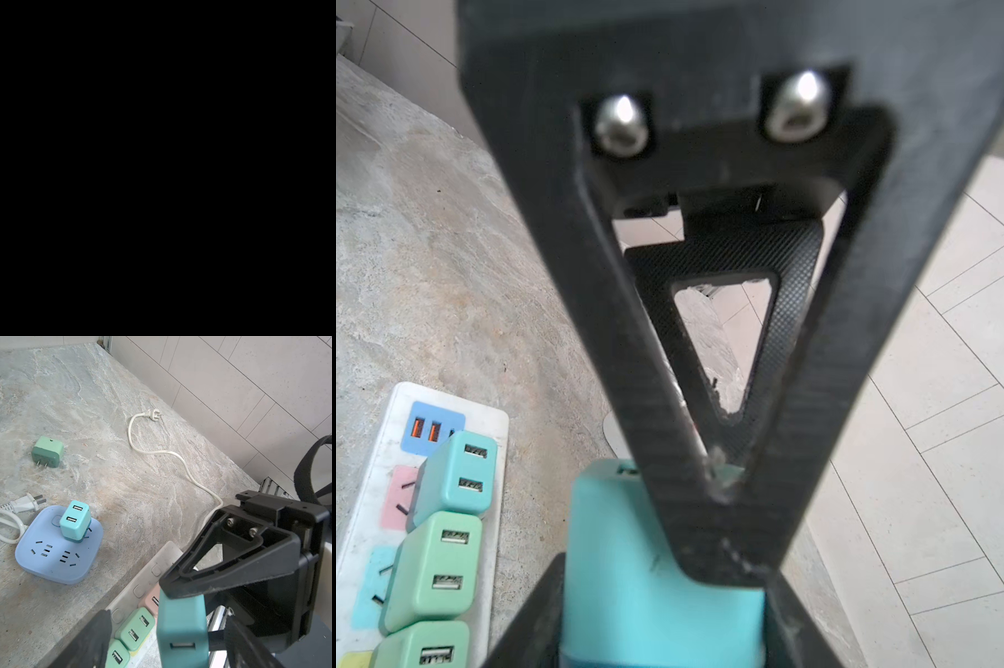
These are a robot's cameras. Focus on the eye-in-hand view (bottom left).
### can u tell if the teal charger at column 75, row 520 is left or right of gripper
Left, no doubt.

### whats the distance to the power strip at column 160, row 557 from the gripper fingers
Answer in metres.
0.228 m, roughly.

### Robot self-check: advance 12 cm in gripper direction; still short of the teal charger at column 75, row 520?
yes

